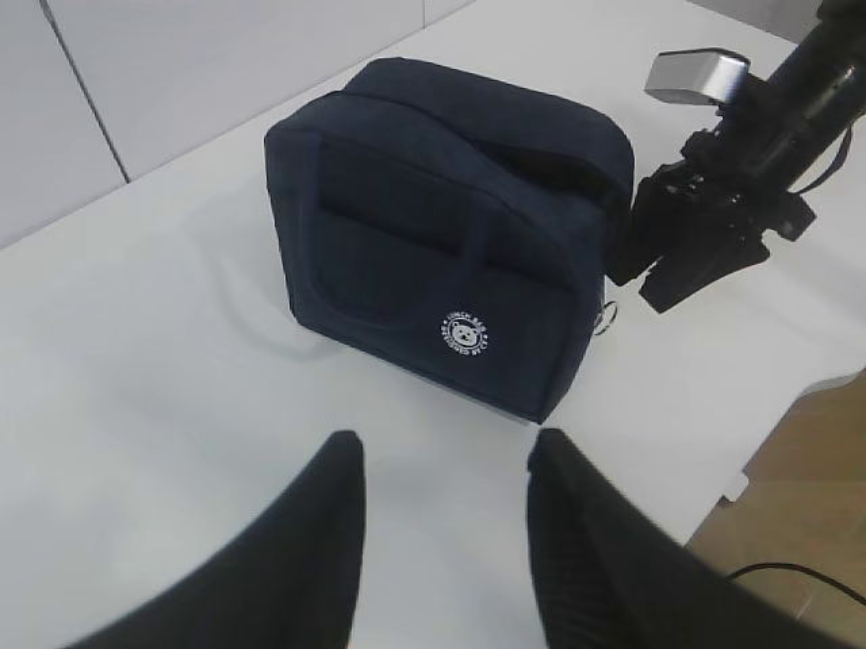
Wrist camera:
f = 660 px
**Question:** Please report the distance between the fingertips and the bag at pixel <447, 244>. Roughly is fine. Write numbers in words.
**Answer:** Twenty-six centimetres.

